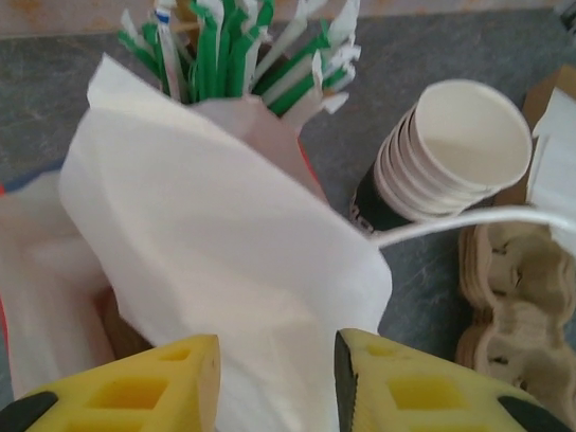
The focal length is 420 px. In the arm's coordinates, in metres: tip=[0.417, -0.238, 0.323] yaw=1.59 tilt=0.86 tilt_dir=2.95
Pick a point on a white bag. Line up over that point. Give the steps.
White bag: at (208, 241)
Spot straight below the gripper: (251, 355)
Offset right in the picture: about -0.014 m
Offset up in the picture: about 0.033 m
Picture right, in the arm's axes = (cos(yaw), sin(yaw)) = (cos(1.59), sin(1.59)) = (-0.019, 1.000)
Picture up, in the arm's axes = (-sin(yaw), cos(yaw)) = (-1.000, -0.019)
Move = offset right * picture right + offset up * picture up = -0.014 * (-0.019, 1.000) + 0.033 * (-1.000, -0.019) = (-0.033, -0.015) m
Goal = tip + move = (0.417, -0.238) + (-0.033, -0.015) = (0.384, -0.253) m
Length of the move = sqrt((-0.033)^2 + (-0.015)^2) = 0.036 m
Lined up before moving (within 0.02 m)? 0.036 >= 0.02, so no
